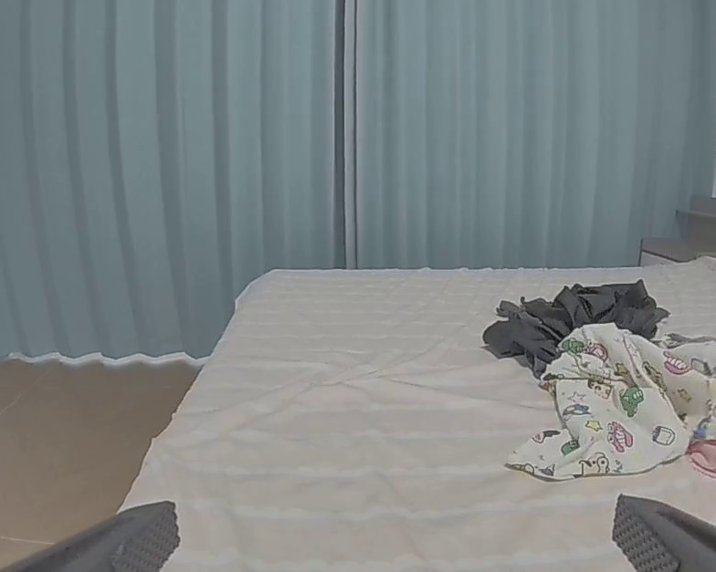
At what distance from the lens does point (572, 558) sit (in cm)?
38.8

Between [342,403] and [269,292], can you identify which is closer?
[342,403]

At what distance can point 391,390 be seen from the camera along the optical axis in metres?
0.747

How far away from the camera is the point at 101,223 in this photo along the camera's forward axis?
1.709 metres

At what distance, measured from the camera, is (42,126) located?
158.2 cm

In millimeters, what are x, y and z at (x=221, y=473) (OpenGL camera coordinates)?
(-169, -229, -548)

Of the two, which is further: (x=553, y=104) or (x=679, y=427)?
(x=553, y=104)

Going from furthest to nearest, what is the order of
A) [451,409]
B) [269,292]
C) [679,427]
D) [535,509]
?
[269,292]
[451,409]
[679,427]
[535,509]

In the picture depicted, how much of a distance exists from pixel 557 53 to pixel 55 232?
2.102 metres

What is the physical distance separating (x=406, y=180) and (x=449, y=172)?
0.168 m

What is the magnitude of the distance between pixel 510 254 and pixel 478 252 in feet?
0.462

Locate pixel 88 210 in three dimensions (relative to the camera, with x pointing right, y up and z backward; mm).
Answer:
(-1046, 287, -1687)

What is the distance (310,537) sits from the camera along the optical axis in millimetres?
444

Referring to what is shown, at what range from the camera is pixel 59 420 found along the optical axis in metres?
1.399

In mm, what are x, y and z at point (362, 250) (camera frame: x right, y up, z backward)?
(14, 135, -1785)

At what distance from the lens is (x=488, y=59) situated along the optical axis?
64.07 inches

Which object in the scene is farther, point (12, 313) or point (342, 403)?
point (12, 313)

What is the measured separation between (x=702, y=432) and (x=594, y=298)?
1.092 ft

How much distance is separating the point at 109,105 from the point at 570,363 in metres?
1.743

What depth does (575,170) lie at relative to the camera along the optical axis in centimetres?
177.1

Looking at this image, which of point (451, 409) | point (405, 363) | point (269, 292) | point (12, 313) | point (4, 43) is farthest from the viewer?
point (12, 313)

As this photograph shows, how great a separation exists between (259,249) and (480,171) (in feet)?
2.924

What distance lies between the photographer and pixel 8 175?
1.614 metres
